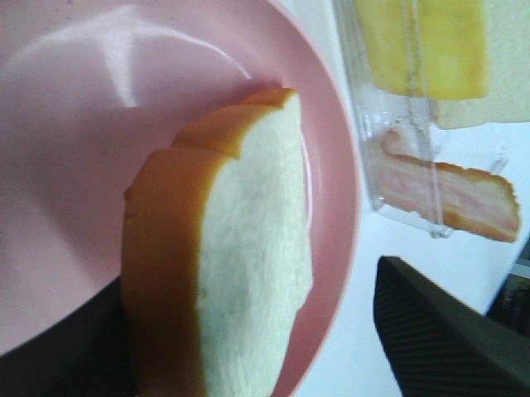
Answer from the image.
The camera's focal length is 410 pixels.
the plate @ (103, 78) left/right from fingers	Left by 0.058 m.
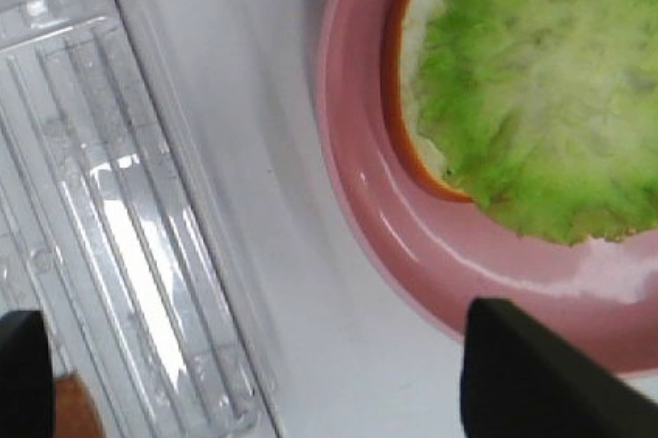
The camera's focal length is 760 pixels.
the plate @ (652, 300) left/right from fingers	Right by 0.157 m.
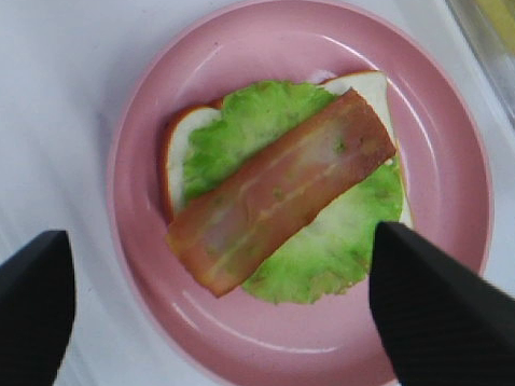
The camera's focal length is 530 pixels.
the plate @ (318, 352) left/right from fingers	Right by 0.055 m.
